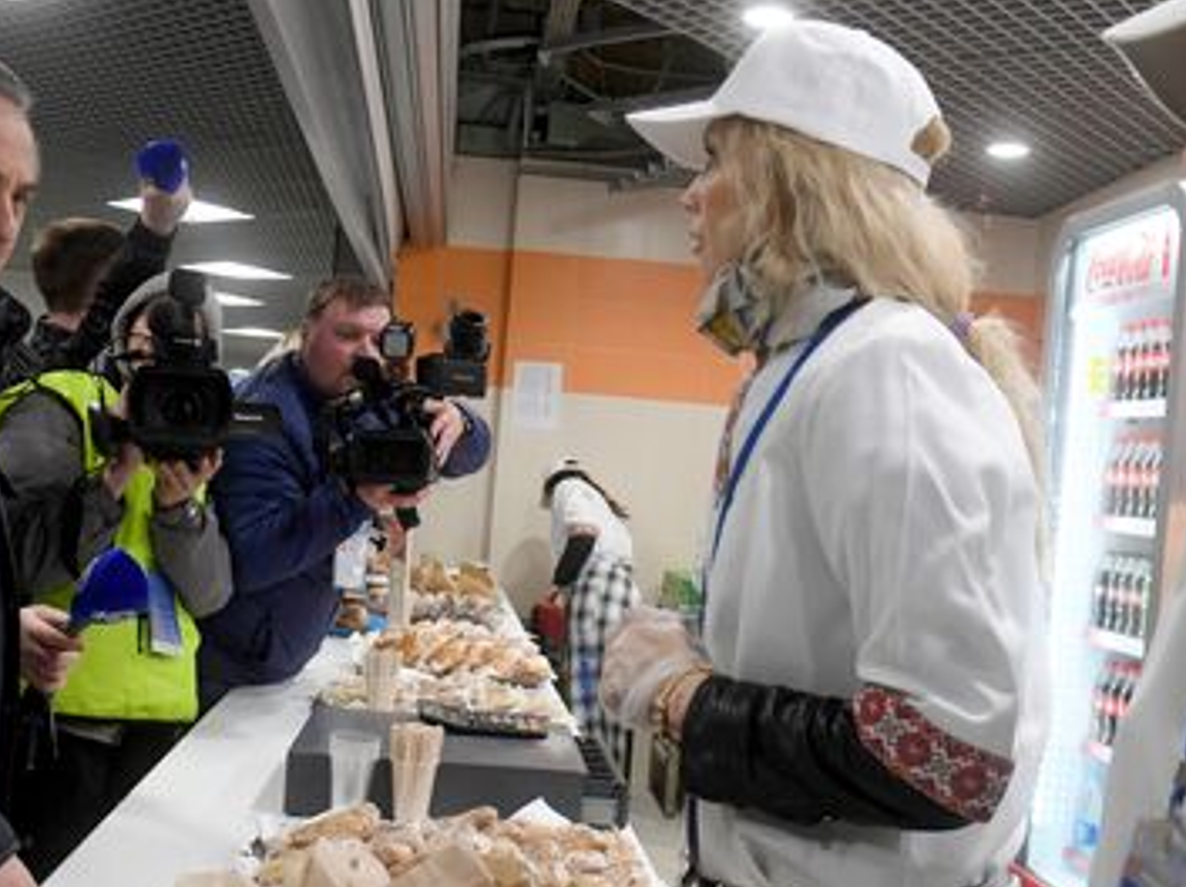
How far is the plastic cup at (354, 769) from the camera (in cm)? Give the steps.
Edges: (354, 730), (354, 806)
Real size: about 10.9 cm
Apparent size = 806 - 730 = 76 px
Focal length: about 1350 px
Distance = focal length * real size / apparent size = 1350 * 10.9 / 76 = 193.6 cm
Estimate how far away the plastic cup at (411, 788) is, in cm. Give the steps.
Edges: (408, 761), (408, 823)
Real size: about 8.4 cm
Apparent size = 823 - 761 = 62 px
Distance = focal length * real size / apparent size = 1350 * 8.4 / 62 = 182.9 cm
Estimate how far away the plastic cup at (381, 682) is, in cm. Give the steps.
Edges: (382, 647), (379, 710)
Real size: about 12.0 cm
Apparent size = sqrt((382 - 379)^2 + (710 - 647)^2) = 63 px
Distance = focal length * real size / apparent size = 1350 * 12.0 / 63 = 257.1 cm
